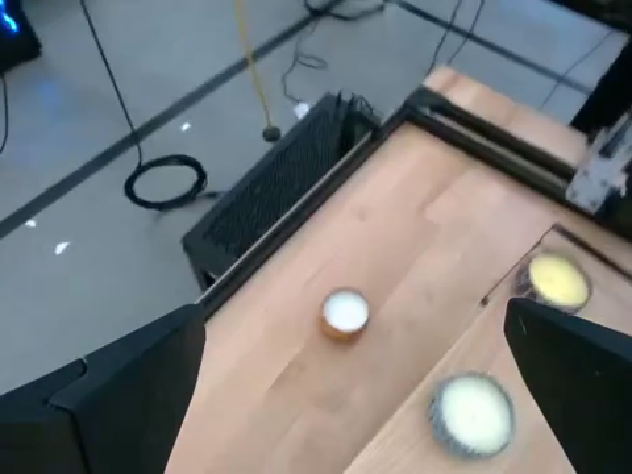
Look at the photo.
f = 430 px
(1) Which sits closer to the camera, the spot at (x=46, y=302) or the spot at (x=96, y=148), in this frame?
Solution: The spot at (x=46, y=302) is closer to the camera.
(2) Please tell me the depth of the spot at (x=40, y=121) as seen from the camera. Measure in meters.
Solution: The depth is 1.86 m.
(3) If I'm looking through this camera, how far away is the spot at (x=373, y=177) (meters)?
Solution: The spot at (x=373, y=177) sits about 0.67 m away.
